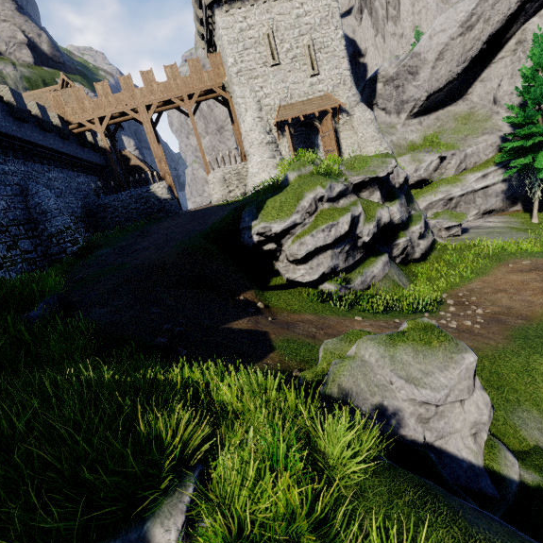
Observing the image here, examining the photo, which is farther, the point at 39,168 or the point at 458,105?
the point at 458,105

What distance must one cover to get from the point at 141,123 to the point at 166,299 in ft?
83.5

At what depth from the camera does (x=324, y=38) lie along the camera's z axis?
25.0 meters

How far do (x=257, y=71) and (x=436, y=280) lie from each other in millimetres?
20991

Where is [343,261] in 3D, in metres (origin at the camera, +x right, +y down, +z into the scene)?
(3.40, -0.48, 14.56)

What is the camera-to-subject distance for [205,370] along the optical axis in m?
5.00

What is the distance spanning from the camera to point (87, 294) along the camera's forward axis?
10919 mm

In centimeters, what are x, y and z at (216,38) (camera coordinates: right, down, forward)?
(-473, -1997, 2595)

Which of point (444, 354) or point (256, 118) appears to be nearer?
point (444, 354)

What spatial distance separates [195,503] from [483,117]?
37.2 meters

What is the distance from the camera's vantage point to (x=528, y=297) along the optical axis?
14.5 meters

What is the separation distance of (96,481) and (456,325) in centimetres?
1264

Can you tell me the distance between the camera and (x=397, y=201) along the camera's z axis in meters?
18.3

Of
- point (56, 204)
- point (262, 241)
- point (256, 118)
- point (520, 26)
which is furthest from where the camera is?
point (520, 26)

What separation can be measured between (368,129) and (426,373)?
25108mm

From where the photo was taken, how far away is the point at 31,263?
17155mm

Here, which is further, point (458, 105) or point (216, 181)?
point (458, 105)

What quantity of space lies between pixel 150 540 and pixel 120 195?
29.0 meters

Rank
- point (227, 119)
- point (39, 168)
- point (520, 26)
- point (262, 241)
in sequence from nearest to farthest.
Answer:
point (262, 241)
point (39, 168)
point (520, 26)
point (227, 119)

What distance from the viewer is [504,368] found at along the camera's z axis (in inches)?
355

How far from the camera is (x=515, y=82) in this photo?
91.6 ft

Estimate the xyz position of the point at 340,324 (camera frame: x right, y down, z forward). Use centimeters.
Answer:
(262, 203, 1166)

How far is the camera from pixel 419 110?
31.2m
